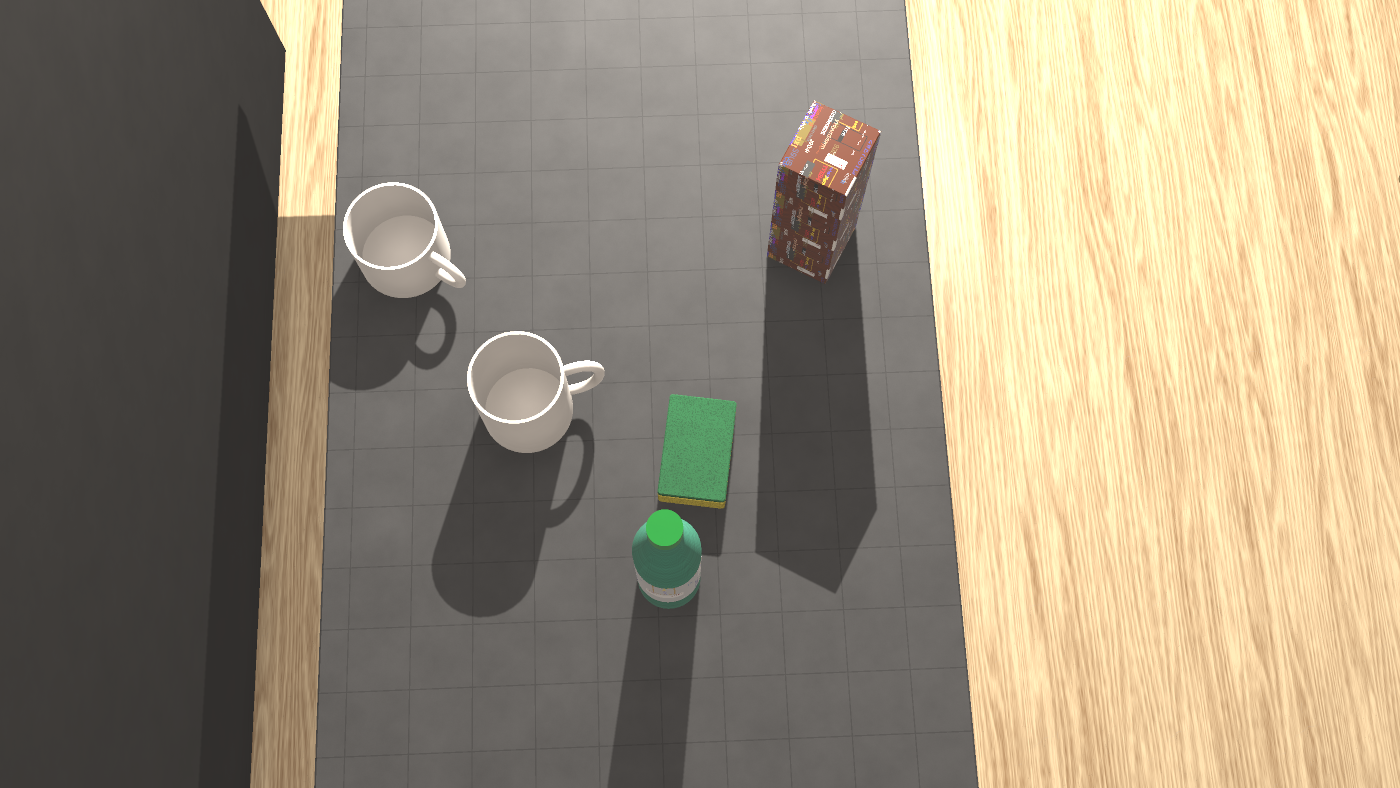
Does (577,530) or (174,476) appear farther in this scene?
(174,476)

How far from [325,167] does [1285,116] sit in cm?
148.4

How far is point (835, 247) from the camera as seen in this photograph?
4.553ft

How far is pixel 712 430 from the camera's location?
1.391m

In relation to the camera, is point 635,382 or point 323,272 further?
point 323,272

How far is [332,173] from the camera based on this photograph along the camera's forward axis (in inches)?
87.19

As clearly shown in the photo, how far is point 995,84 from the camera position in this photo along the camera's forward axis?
226.5 centimetres

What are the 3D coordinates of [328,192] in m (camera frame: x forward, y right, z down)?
(2.205, -0.565, -0.306)

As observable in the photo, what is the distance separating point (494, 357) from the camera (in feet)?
4.519

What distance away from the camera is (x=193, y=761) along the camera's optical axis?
1.731 m

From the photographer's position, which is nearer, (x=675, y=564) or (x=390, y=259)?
(x=675, y=564)

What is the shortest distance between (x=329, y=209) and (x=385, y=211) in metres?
0.776

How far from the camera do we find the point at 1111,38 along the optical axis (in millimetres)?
2290

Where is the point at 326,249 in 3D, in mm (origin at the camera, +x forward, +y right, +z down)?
(2178, -561, -217)

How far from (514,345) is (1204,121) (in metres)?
1.352

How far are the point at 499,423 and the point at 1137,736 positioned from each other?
3.626 feet

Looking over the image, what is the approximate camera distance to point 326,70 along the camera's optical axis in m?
2.266
